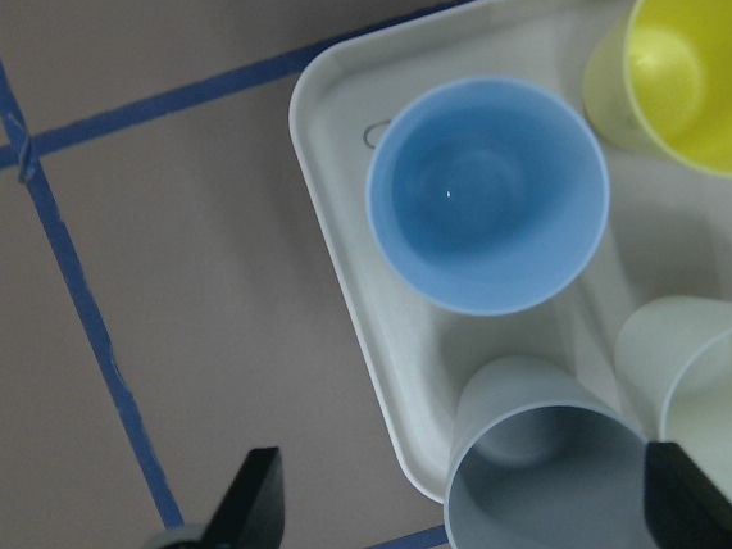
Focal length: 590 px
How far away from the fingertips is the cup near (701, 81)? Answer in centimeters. 18.6 cm
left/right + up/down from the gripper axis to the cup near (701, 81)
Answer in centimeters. right 10.7 cm / up 11.5 cm
